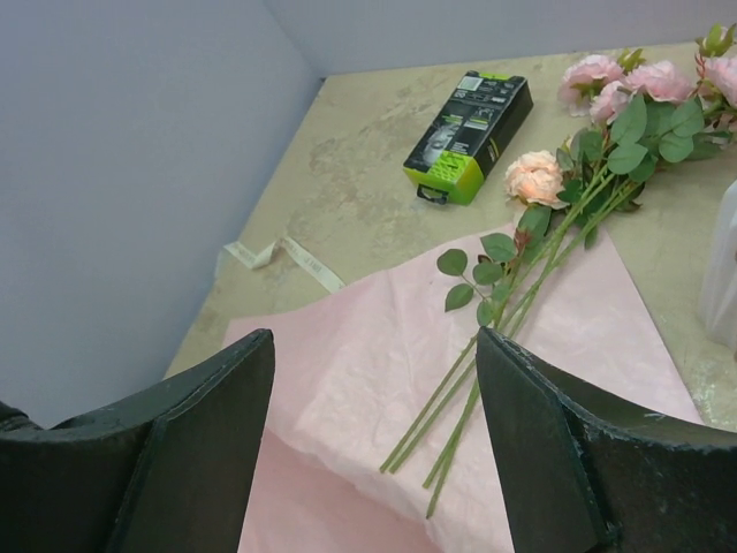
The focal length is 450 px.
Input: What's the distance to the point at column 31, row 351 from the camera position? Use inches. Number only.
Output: 25.4
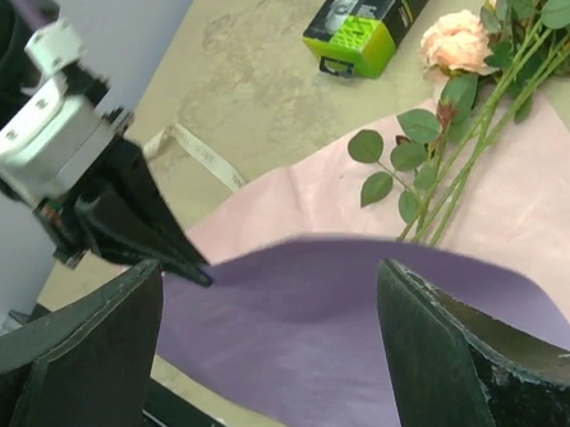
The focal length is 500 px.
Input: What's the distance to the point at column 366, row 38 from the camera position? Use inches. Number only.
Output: 22.2
